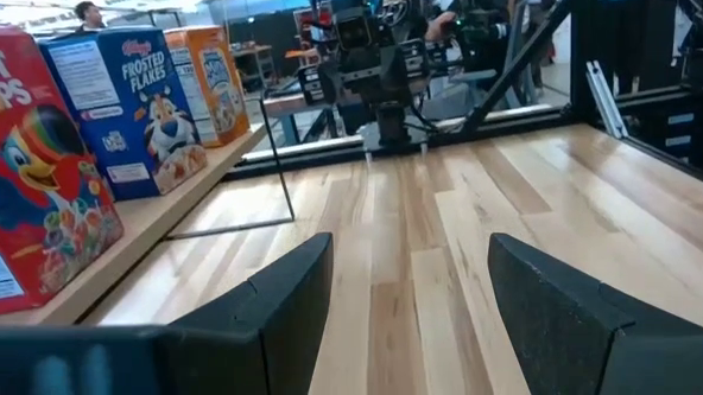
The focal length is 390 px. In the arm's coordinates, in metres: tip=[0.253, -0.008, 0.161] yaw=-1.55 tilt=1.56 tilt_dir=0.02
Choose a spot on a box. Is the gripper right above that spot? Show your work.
Box: at (111, 63)
Where the gripper would land: below the picture
Error right in the picture ≈ -0.183 m
Error up in the picture ≈ 0.177 m
Picture right, in the arm's axes = (cos(yaw), sin(yaw)) = (cos(-1.55), sin(-1.55)) = (0.021, -1.000)
Picture up, in the arm's axes = (-sin(yaw), cos(yaw)) = (1.000, 0.021)
Move = error right * picture right + error up * picture up = -0.183 * (0.021, -1.000) + 0.177 * (1.000, 0.021) = (0.173, 0.187) m
Goal = tip + move = (0.253, -0.008) + (0.173, 0.187) = (0.426, 0.179) m
Length of the move = sqrt(0.173^2 + 0.187^2) = 0.255 m
Lined up (within 0.02 m)? 0.255 >= 0.02, so no
